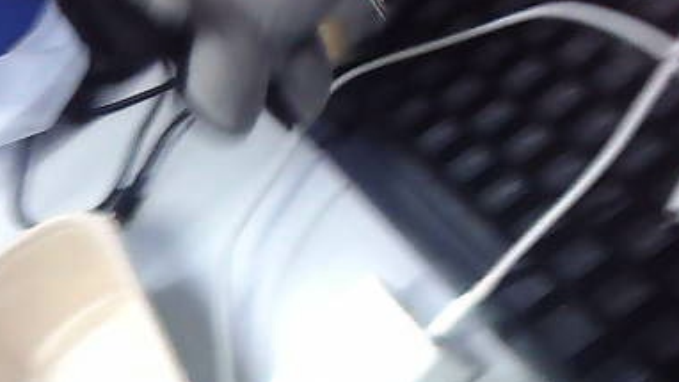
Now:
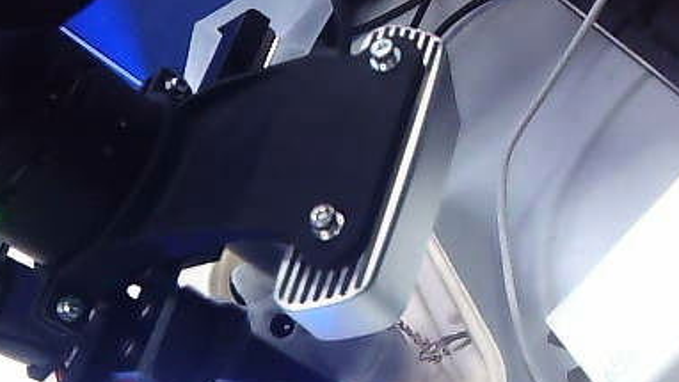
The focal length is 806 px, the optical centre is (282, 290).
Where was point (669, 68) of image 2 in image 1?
[362, 183]
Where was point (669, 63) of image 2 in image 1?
[361, 179]
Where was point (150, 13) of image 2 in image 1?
out of view
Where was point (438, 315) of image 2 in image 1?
out of view
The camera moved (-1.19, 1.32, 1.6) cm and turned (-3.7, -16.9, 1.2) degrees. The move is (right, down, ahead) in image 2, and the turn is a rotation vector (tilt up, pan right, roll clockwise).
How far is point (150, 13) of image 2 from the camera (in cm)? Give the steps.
Match in image 1: out of view, so can't triangulate
Estimated depth ≈ 52.6 cm
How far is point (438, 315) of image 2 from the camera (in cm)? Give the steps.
Match in image 1: out of view, so can't triangulate
Estimated depth ≈ 34.5 cm
